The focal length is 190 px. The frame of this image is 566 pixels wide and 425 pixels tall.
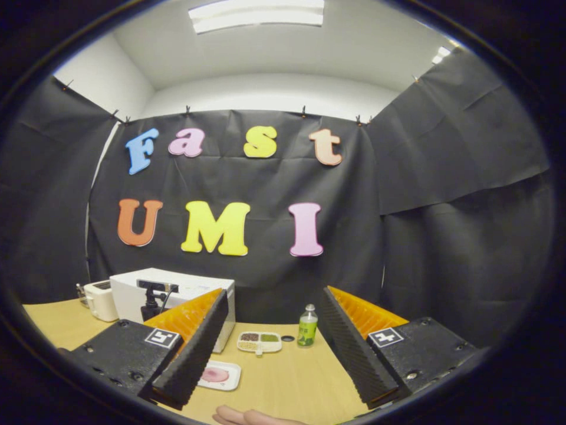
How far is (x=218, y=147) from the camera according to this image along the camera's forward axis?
3.281 feet

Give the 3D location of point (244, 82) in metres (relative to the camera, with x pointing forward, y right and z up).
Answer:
(1.442, -0.351, 1.490)

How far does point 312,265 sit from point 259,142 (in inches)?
31.93

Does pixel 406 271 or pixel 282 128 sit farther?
pixel 282 128

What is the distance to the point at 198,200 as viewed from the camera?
925 mm

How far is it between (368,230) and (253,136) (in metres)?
0.873

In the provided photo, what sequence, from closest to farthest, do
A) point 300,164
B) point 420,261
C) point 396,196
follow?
1. point 420,261
2. point 396,196
3. point 300,164

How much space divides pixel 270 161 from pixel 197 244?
24.81 inches

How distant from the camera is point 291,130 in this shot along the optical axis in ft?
3.481

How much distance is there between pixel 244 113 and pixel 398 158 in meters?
0.977

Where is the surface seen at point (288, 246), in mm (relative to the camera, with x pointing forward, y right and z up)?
(895, 28, -184)

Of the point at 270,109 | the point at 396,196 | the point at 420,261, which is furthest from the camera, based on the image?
the point at 270,109

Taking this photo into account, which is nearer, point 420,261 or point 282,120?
point 420,261

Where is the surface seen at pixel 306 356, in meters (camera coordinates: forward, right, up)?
(0.459, 0.096, -0.553)

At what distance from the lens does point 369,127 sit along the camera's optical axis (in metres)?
1.062

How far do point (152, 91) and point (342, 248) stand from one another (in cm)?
255.6

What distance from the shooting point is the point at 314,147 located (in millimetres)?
1031

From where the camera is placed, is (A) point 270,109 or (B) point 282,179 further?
(A) point 270,109

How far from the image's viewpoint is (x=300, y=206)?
3.103ft

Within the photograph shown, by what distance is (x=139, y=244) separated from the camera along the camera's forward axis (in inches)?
31.49

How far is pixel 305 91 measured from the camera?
1.487 meters

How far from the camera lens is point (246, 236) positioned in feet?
2.954

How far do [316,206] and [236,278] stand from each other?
56.7 centimetres
